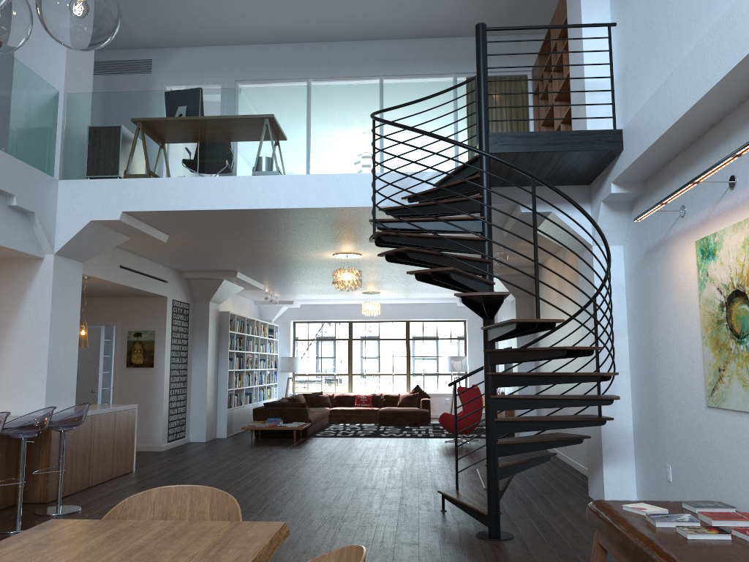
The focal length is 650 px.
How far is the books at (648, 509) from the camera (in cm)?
405.1
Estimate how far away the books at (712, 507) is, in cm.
406.6
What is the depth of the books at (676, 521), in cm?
373.3
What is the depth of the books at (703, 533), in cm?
346.6
